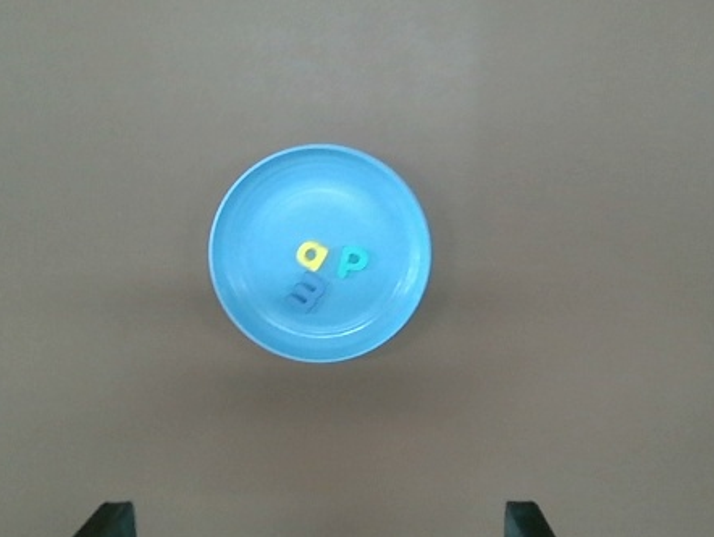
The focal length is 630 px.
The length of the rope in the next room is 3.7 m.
Is the blue plate at pixel (262,233) less than 35 centimetres from the camera? True or false?
=> false
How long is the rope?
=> 3.7 m.
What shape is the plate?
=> Round.
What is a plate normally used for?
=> It is used for holding or serving food.
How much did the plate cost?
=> Can't tell from the photo.
How do the spot at pixel (352,401) and the spot at pixel (96,524) compare, which is closer to the camera?
=> spot at pixel (96,524)
What's the range from the camera to the spot at pixel (291,63)? (in centimetres) Number only.
=> 55.7
